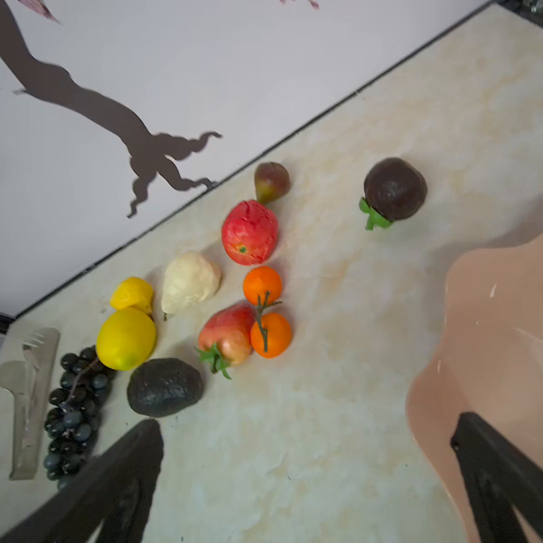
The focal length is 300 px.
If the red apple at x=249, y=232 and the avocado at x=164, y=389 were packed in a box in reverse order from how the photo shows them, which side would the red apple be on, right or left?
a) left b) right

a) left

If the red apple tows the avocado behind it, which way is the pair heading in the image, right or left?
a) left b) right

b) right

